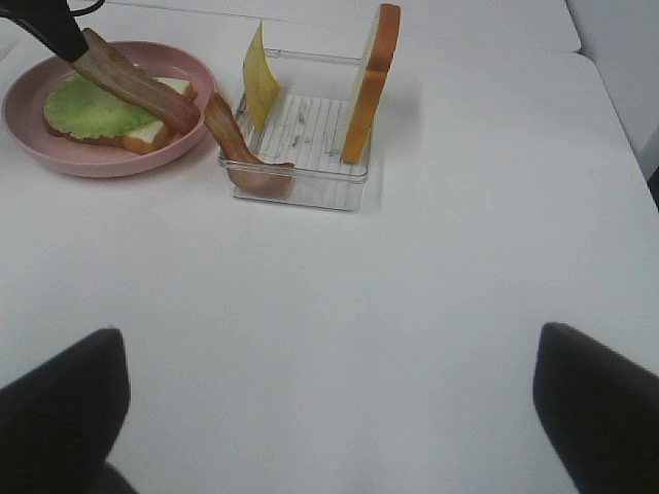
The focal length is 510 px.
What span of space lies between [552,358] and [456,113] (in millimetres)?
507

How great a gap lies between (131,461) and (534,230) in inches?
14.78

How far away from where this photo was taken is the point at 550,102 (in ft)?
1.987

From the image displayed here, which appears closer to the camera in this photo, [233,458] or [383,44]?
[233,458]

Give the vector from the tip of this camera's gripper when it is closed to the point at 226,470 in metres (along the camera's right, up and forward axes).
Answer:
(-0.066, -0.122, 0.208)

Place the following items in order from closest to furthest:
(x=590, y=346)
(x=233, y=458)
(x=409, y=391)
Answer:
(x=590, y=346) → (x=233, y=458) → (x=409, y=391)

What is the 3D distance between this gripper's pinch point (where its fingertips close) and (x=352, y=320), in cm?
28.7

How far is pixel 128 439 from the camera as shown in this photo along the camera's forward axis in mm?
338

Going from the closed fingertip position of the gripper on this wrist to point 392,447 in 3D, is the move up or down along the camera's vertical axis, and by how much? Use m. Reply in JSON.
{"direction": "down", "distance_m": 0.114}

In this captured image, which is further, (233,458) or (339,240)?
(339,240)

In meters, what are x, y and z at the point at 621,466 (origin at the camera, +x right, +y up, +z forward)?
(0.051, -0.042, 0.091)

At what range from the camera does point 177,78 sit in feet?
1.905

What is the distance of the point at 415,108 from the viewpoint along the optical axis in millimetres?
587

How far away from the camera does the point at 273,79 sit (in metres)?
0.564

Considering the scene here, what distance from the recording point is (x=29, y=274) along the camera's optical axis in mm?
417

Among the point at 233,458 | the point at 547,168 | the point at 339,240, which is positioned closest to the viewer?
the point at 233,458

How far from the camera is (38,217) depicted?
1.495 ft

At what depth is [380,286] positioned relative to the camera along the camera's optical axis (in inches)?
16.75

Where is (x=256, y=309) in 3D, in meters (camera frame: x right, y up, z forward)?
(-0.057, -0.064, 0.406)

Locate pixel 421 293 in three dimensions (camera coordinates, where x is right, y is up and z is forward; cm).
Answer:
(7.6, -5.4, 42.3)

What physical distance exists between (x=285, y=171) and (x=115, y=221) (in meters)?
0.158

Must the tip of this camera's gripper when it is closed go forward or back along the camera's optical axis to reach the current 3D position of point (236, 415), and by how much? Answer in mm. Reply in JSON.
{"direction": "forward", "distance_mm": 231}

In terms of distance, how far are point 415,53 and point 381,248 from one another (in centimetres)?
32.9

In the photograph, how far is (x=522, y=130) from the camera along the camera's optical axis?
22.41 inches

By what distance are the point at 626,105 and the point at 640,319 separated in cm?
28.0

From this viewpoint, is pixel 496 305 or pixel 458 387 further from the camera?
pixel 496 305

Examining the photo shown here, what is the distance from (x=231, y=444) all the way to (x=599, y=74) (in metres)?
0.605
